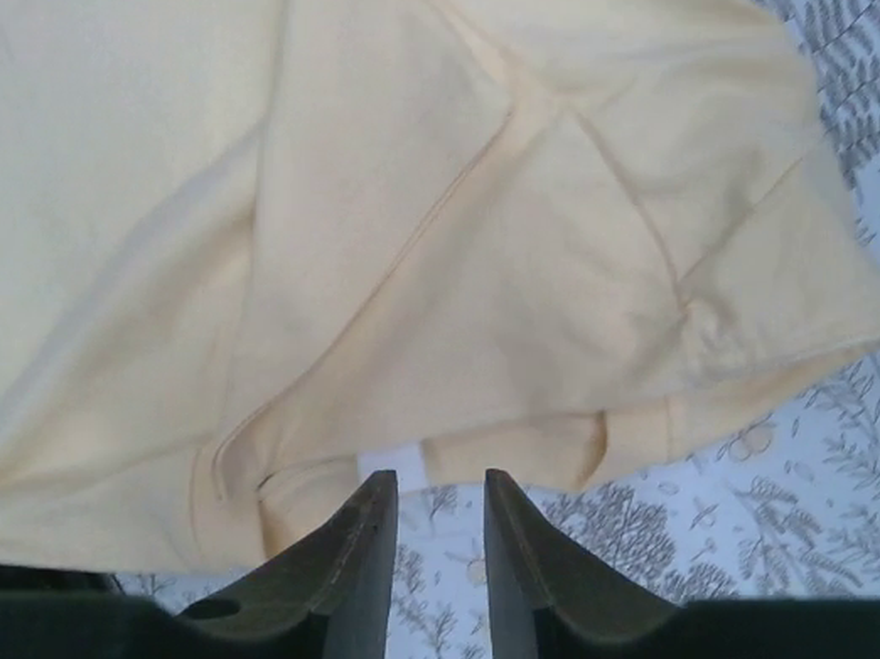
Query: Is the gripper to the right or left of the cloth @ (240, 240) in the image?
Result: Right
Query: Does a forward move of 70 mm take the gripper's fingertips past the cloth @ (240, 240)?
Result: No
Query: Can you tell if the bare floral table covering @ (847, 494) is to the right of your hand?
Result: Yes
